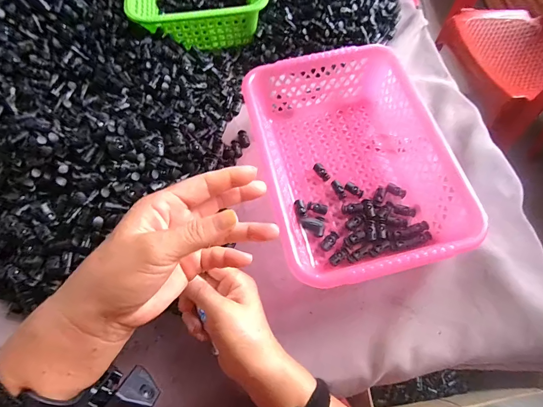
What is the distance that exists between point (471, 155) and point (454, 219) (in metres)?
0.150

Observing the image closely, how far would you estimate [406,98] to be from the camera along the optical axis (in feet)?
1.341

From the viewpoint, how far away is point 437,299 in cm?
33.9

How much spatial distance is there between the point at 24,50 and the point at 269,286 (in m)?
0.493

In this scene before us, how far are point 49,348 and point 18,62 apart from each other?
0.462 metres

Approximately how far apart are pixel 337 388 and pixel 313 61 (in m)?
0.413

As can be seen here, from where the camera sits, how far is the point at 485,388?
613 millimetres

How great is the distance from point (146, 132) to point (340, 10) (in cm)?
39.3

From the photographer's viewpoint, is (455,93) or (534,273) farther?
(455,93)

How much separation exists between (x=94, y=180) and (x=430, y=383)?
755 mm

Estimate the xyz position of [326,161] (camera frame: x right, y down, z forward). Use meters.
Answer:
(0.081, -0.060, 0.450)

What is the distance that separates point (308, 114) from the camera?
48.9 centimetres

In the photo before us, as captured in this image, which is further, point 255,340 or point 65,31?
point 65,31

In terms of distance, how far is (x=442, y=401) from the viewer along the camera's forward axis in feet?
1.957

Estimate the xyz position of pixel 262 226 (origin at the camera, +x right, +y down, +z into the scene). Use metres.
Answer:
(-0.007, 0.020, 0.257)

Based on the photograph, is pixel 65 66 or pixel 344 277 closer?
pixel 344 277

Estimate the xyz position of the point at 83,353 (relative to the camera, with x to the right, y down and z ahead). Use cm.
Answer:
(-12.3, 9.9, 20.8)

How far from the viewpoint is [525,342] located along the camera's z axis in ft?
1.052

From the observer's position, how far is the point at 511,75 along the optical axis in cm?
86.4

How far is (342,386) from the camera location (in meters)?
0.319

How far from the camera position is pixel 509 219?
1.237 ft

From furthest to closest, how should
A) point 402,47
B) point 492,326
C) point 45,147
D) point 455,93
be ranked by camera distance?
point 402,47, point 455,93, point 45,147, point 492,326

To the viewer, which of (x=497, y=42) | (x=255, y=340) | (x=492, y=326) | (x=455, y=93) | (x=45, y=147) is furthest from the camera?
(x=497, y=42)
